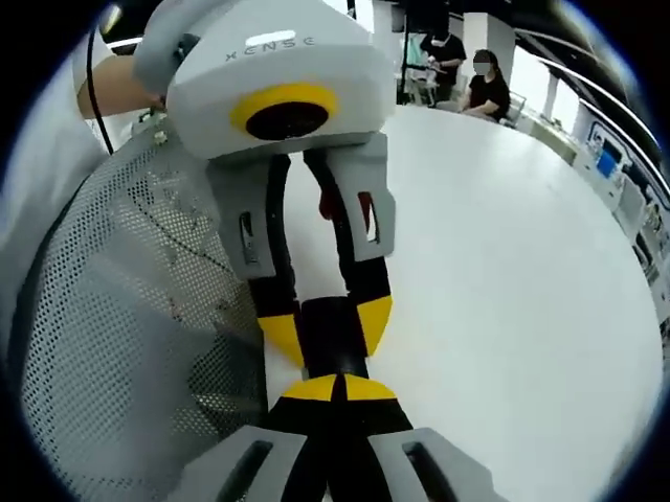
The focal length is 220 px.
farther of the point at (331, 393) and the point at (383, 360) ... The point at (383, 360).
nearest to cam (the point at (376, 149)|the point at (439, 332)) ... The point at (376, 149).
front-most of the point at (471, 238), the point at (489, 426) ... The point at (489, 426).
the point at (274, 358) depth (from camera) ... 0.145 meters.
